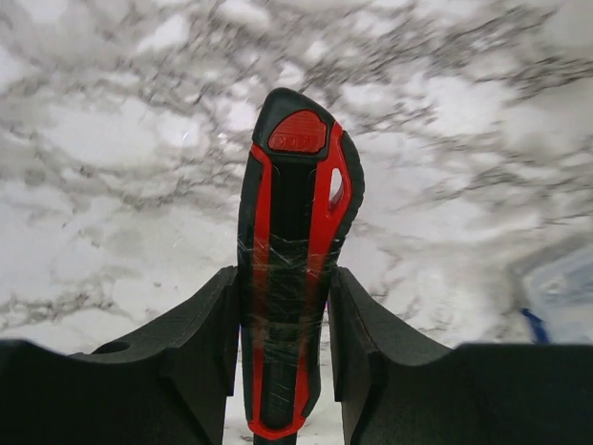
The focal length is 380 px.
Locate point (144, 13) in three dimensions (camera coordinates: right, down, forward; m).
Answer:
(-0.103, -0.141, 0.255)

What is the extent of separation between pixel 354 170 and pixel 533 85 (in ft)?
0.71

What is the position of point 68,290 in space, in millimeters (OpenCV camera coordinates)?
(-175, 53, 287)

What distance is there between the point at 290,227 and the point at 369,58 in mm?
185

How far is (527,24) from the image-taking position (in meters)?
0.25

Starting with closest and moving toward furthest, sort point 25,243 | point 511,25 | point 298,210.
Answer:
point 298,210
point 511,25
point 25,243

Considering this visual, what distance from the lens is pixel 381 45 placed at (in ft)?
0.84

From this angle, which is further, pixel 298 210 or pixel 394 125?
pixel 394 125

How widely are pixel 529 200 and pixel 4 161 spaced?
0.38 metres

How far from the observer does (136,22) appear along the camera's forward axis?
0.840ft

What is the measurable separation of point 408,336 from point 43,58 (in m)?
0.30

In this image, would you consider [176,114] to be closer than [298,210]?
No

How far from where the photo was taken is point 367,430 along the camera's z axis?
0.07 metres

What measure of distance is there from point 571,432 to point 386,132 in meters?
0.25

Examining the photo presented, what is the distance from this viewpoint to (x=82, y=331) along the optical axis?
292 millimetres

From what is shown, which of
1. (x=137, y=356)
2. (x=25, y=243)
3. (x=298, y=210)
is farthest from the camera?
(x=25, y=243)

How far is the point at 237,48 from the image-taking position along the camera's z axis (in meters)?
0.26

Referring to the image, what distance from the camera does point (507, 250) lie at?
0.911 ft

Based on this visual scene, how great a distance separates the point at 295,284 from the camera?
0.429 feet

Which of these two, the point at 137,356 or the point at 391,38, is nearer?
the point at 137,356

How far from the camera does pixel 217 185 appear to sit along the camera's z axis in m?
0.27

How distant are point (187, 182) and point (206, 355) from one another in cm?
20.5

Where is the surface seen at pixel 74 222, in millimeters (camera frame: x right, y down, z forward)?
(-164, 0, 278)
